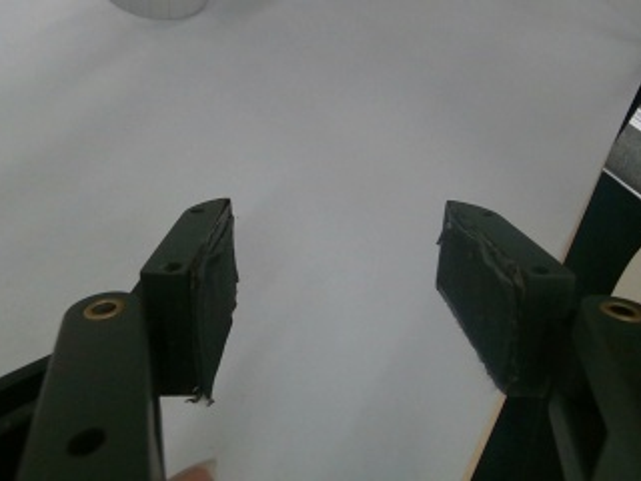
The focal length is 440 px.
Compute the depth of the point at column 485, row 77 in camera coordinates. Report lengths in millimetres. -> 286 millimetres
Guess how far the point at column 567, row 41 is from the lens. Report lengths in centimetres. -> 34 centimetres
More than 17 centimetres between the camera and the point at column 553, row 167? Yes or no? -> yes
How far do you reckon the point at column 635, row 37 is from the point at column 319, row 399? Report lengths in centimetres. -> 40 centimetres
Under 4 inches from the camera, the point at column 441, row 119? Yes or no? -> no
